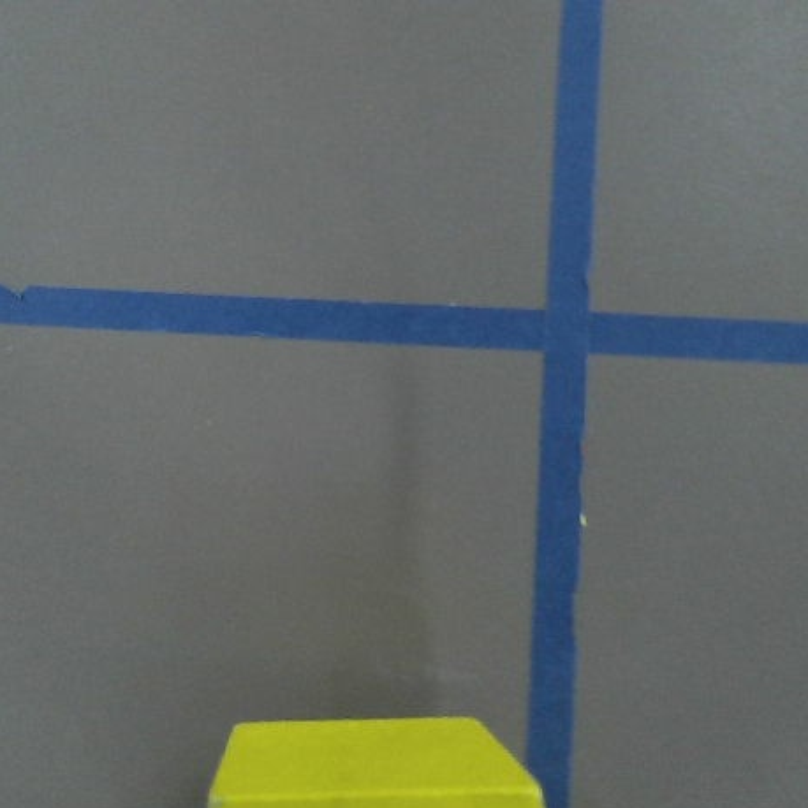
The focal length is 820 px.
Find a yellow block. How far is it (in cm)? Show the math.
Pixel: (374, 782)
Edges: (213, 781), (534, 781)
Size in the image = 534 - 213 = 321 px
True size ≈ 5.5 cm
Distance from the camera = focal length · true size / size in the image = 820 · 5.5 / 321 = 14.0 cm
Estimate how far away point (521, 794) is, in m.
0.138
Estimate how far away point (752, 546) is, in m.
0.186
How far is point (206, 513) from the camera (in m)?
0.196
